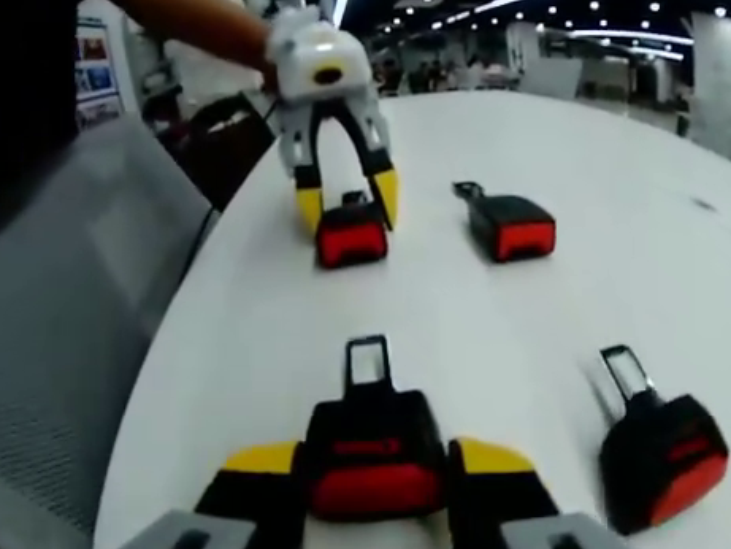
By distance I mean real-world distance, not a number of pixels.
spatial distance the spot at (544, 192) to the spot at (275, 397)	318 mm
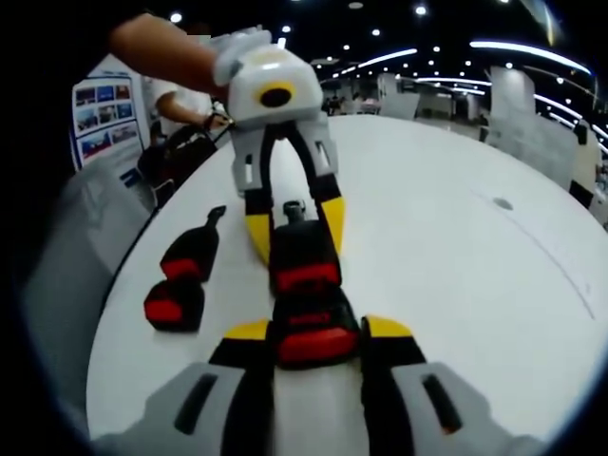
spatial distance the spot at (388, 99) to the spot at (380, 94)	4687 mm
